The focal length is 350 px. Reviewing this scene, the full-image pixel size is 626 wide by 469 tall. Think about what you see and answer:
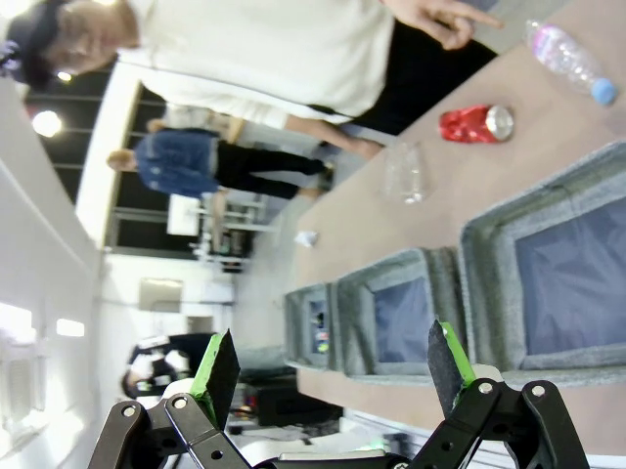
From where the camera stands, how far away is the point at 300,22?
56.1 centimetres

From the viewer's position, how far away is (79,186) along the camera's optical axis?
4.81 m

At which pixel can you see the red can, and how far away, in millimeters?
(474, 123), 482 millimeters

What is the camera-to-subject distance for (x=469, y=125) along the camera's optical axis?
1.615 feet

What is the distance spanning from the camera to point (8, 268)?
6.492ft

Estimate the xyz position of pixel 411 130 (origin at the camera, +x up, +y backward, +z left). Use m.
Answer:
(0.232, -0.698, -0.207)

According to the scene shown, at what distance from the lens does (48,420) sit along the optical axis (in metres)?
2.31

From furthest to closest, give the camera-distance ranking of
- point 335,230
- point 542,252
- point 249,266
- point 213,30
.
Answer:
point 249,266
point 335,230
point 213,30
point 542,252

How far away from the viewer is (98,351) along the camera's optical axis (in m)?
4.66

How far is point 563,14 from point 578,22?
0.108 feet

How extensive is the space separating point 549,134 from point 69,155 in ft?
19.87

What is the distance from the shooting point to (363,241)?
84.4cm

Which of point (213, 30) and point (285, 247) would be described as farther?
point (285, 247)

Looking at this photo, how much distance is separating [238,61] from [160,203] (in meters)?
5.73

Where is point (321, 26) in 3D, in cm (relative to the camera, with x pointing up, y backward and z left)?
(39.2, -57.0, -1.9)

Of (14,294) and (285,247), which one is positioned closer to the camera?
(14,294)

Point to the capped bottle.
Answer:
(567, 59)

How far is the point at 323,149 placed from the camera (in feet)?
11.24

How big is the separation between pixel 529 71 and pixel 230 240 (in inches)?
205.32
